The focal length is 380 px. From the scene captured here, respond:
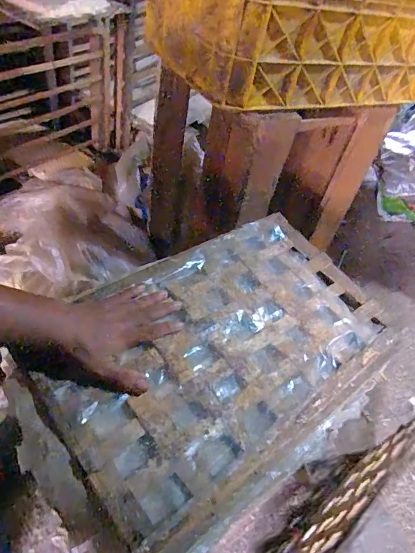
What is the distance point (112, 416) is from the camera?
1.511 feet

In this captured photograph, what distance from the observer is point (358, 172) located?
96.1 centimetres

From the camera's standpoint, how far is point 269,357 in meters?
0.554

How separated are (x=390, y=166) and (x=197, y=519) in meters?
1.776

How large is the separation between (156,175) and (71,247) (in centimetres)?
35.6

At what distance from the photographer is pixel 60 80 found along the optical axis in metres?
1.181

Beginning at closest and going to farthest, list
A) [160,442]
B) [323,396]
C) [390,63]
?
[160,442], [323,396], [390,63]

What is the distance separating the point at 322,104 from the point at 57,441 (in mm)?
713

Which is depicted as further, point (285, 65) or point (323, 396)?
point (285, 65)

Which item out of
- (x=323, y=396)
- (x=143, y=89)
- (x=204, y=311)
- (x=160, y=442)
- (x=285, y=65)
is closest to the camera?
(x=160, y=442)

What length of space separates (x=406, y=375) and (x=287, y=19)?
3.370ft

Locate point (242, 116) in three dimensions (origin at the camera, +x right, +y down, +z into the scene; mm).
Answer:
(64, -291, 689)

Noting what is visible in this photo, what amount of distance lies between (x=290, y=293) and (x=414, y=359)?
796 millimetres

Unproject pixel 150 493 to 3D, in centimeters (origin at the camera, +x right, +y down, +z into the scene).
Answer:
(-6.1, 23.4, 40.9)

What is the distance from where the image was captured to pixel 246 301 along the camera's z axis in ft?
2.016

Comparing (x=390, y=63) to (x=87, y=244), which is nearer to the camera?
(x=390, y=63)

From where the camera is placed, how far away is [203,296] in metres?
0.600

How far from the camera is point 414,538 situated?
0.863m

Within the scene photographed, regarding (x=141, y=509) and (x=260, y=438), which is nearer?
(x=141, y=509)

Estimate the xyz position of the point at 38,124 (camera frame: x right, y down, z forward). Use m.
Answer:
(-0.576, -0.517, 1.287)

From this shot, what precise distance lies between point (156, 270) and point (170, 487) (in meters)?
0.313

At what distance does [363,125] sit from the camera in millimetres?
866

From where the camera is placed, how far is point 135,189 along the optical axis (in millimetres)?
1231
